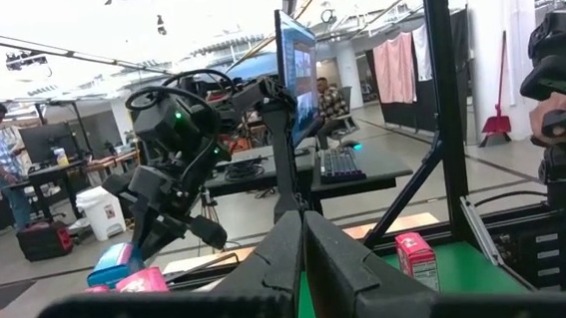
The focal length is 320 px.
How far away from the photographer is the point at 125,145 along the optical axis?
518.9cm

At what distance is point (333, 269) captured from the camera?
0.07 metres

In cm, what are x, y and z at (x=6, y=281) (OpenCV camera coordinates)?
(-280.7, 124.5, 311.9)

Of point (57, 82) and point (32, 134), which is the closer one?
point (32, 134)

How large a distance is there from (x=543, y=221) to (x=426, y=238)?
0.24m

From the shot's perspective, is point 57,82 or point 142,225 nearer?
point 142,225

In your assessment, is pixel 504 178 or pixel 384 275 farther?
pixel 504 178

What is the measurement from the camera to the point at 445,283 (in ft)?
1.98

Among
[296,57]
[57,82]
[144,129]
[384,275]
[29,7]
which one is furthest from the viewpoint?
[57,82]

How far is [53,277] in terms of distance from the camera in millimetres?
2991

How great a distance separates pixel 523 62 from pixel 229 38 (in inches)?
152.02

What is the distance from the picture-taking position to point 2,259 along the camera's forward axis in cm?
377.1

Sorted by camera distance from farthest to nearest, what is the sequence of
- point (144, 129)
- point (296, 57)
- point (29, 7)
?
point (29, 7) → point (296, 57) → point (144, 129)

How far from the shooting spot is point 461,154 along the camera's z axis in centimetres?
69.5

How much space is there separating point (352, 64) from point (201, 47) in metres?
2.43

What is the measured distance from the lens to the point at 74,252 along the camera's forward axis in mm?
3536

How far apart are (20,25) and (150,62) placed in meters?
1.78

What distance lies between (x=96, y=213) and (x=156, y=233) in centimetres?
385.4

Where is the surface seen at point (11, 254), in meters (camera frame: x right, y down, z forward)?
(-3.409, 1.201, 3.869)

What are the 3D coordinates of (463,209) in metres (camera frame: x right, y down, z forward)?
(0.393, 0.111, 0.711)

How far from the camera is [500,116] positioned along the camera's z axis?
4016 mm

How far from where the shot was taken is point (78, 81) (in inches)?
196.82

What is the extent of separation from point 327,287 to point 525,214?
0.87m
